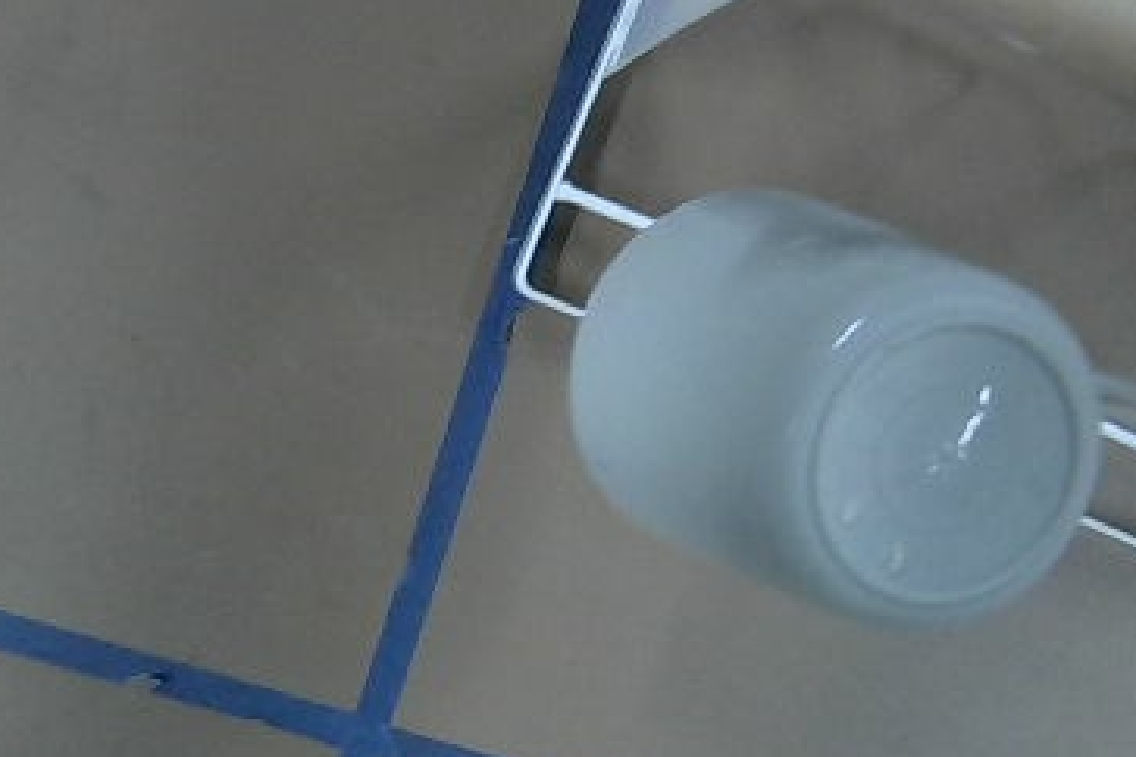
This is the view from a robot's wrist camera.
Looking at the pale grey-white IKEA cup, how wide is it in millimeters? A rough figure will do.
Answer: 59 mm
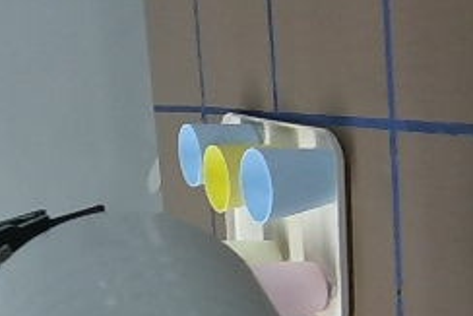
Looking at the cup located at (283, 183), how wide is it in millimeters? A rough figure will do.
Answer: 65 mm
